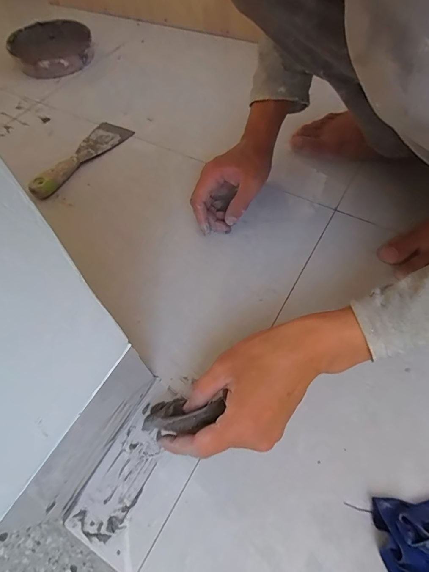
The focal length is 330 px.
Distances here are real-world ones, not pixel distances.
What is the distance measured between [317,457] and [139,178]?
0.457 metres

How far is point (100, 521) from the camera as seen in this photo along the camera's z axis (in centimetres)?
29.4

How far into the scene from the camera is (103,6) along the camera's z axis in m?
0.839

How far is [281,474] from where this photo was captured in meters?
0.310

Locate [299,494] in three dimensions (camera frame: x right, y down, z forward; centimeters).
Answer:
(7.7, 18.8, 30.0)

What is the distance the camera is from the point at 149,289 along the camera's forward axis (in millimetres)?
417

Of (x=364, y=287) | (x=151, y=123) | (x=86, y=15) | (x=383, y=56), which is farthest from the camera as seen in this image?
(x=86, y=15)

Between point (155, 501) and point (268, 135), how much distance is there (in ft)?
1.407

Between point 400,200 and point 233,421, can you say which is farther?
point 400,200

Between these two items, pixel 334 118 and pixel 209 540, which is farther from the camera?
pixel 334 118

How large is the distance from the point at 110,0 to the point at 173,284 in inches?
33.09

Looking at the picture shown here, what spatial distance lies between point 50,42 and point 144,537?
0.982 metres

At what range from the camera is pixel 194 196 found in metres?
0.422

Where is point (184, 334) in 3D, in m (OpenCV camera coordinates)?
(-0.035, 0.057, 0.387)

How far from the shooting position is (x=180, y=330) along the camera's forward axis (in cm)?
38.9

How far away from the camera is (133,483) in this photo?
1.011ft

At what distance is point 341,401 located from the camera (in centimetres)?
33.9

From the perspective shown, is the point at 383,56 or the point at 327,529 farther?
the point at 327,529

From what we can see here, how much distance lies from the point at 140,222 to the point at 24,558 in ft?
1.248

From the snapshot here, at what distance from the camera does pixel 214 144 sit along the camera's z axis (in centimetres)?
57.7

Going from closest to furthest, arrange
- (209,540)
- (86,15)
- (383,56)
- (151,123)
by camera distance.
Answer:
(383,56) → (209,540) → (151,123) → (86,15)

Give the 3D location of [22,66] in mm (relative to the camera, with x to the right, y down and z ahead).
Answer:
(-410, -468, 707)

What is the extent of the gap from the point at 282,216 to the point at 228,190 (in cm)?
8.7
